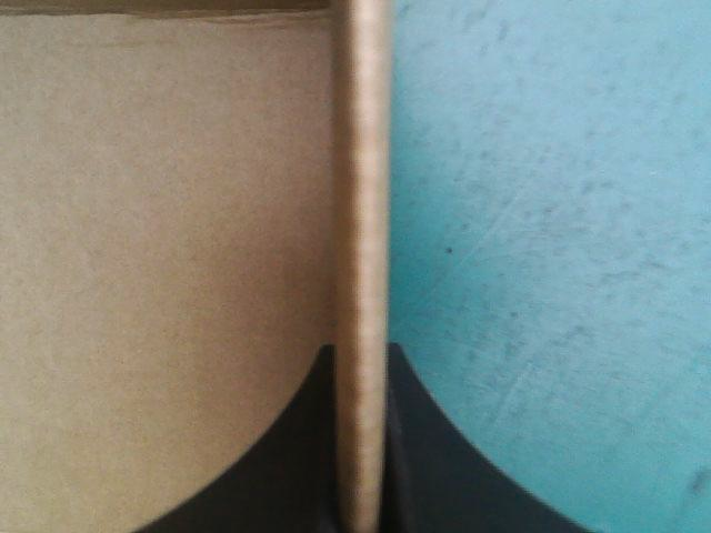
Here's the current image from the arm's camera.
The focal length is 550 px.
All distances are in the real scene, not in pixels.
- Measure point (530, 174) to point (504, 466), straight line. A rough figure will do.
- 10cm
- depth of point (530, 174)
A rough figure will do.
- 18cm
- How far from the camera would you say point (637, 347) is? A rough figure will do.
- 18cm
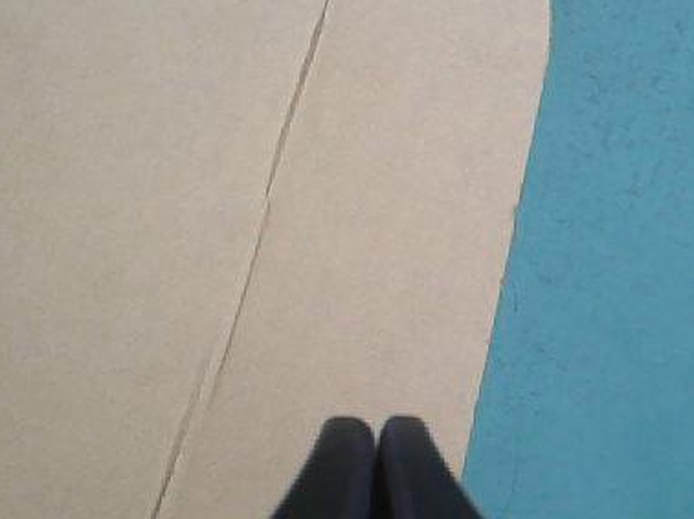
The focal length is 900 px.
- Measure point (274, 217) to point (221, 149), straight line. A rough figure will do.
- 4cm
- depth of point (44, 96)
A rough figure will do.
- 37cm
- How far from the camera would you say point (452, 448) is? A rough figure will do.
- 33cm
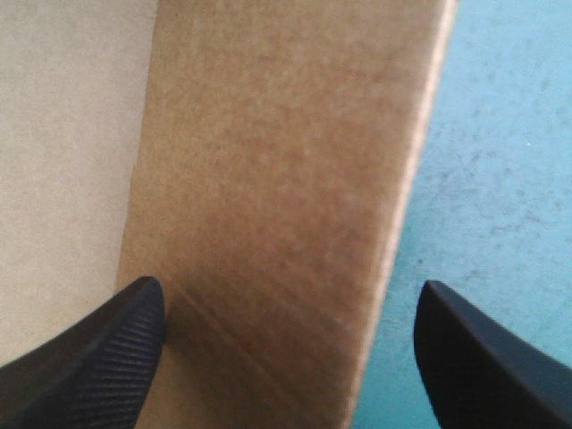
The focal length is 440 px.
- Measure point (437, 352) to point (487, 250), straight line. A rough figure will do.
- 9cm
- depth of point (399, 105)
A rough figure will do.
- 7cm
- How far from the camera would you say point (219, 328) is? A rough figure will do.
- 11cm
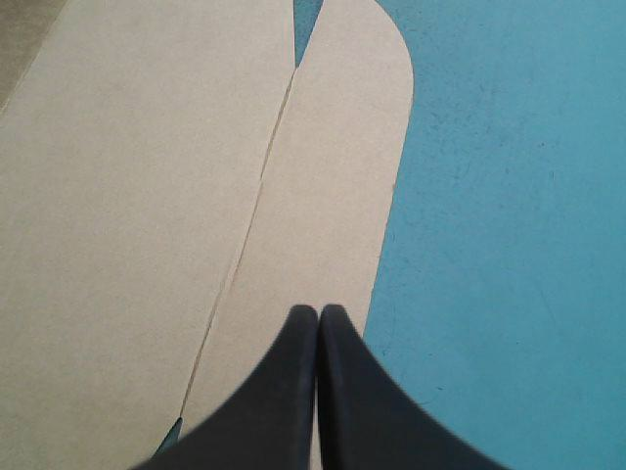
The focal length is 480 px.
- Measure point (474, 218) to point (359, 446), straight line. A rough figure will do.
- 33cm
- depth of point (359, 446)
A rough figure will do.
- 6cm
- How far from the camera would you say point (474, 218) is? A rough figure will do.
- 37cm
